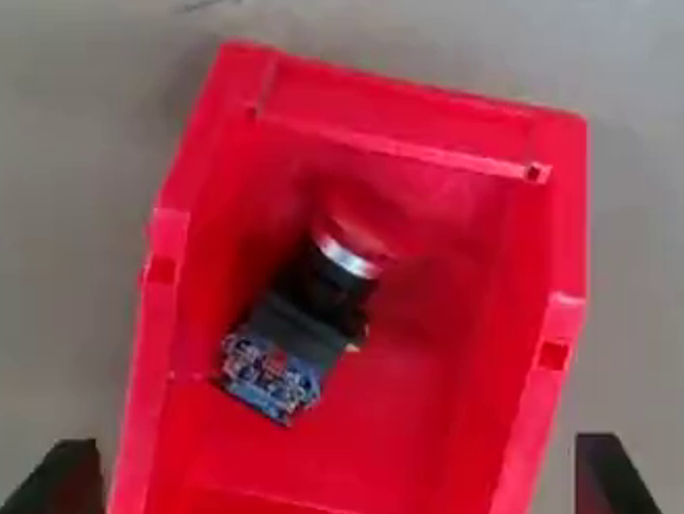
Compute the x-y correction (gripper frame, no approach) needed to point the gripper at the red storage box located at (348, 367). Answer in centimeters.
Left 0.7 cm / down 3.4 cm.
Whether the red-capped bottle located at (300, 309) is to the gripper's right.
No.
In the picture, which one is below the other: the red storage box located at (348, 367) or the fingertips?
The fingertips.
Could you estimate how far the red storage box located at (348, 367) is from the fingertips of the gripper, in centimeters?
13.1 cm.
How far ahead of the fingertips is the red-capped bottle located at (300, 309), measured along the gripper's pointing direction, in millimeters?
104 mm.
